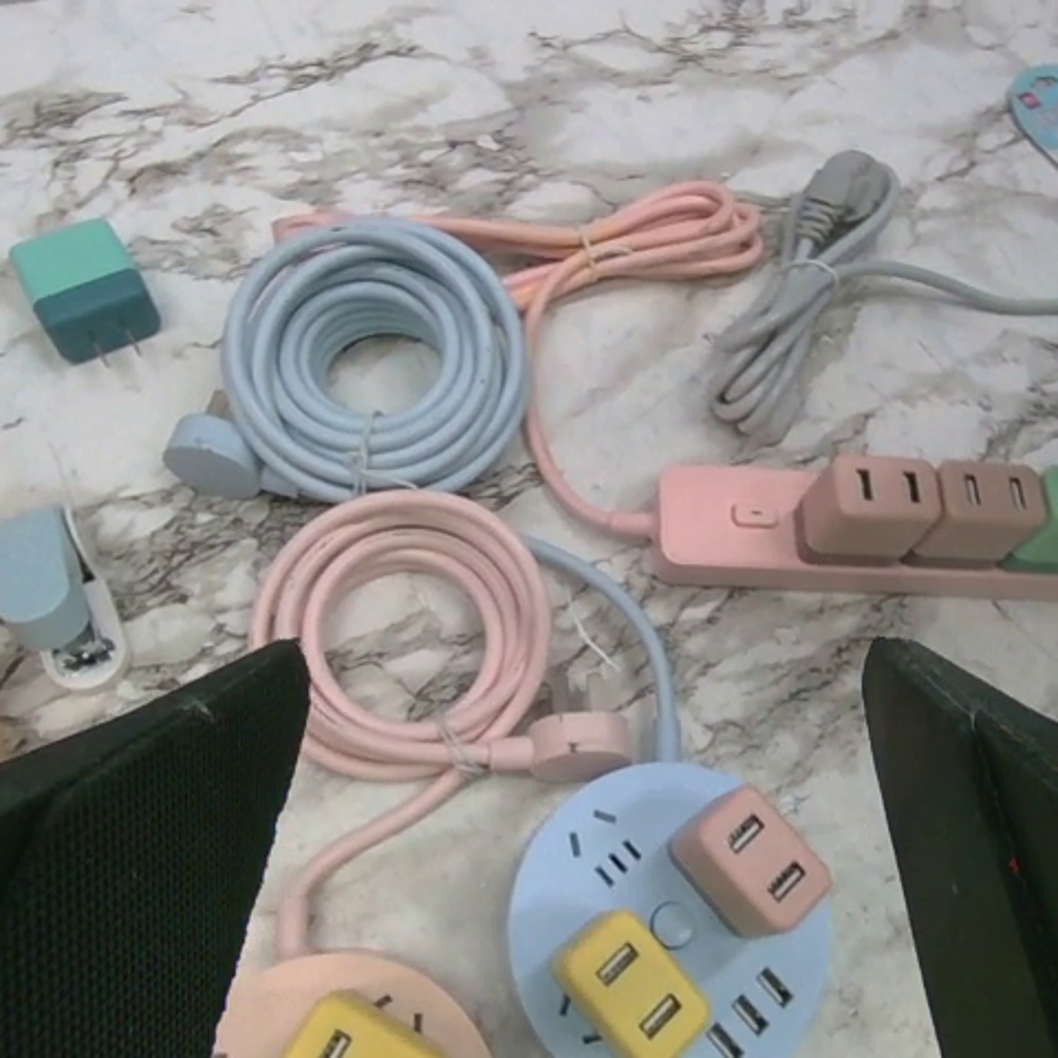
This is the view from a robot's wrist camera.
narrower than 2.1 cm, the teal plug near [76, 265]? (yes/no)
no
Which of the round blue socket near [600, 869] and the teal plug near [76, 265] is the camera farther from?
the teal plug
